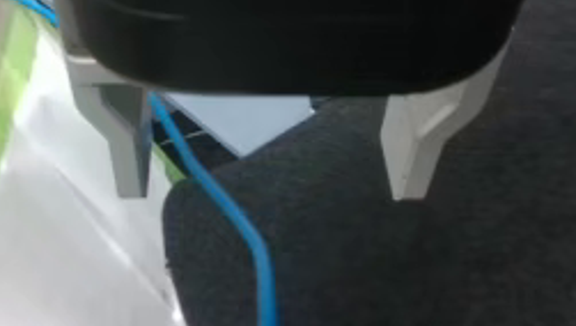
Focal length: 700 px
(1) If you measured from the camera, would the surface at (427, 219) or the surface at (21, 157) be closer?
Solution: The surface at (21, 157).
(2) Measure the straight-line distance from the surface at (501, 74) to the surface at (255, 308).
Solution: 0.355 m.
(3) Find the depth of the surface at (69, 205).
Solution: 0.597 m.
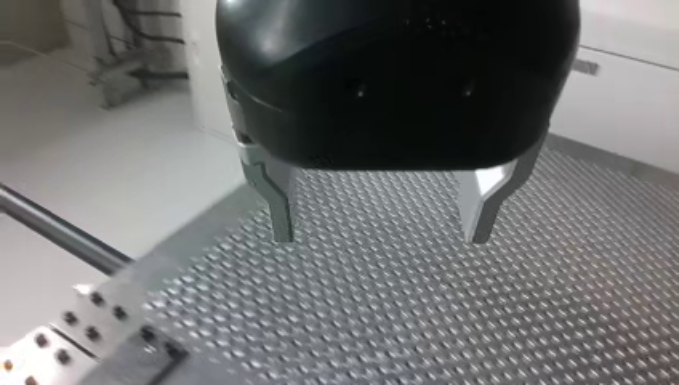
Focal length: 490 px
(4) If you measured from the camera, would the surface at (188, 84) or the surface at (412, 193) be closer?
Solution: The surface at (412, 193).
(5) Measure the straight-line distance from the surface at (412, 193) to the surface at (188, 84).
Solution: 2.006 m.
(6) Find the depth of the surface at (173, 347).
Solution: 0.438 m.
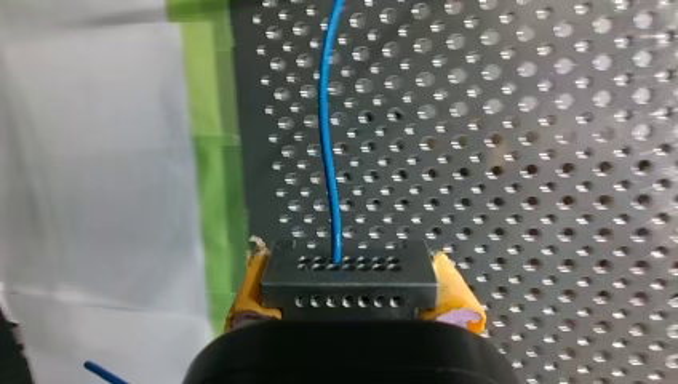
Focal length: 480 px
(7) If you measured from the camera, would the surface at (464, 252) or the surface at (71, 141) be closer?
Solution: The surface at (464, 252).
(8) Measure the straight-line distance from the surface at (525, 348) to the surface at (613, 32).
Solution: 0.200 m.
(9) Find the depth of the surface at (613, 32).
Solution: 0.266 m.
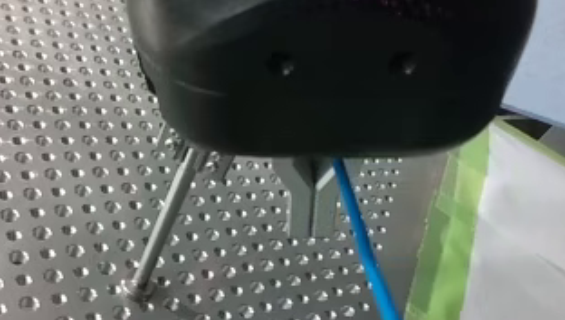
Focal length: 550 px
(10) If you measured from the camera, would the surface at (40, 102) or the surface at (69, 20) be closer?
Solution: The surface at (40, 102).
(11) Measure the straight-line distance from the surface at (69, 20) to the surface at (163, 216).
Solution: 0.258 m.
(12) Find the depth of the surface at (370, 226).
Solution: 0.419 m.
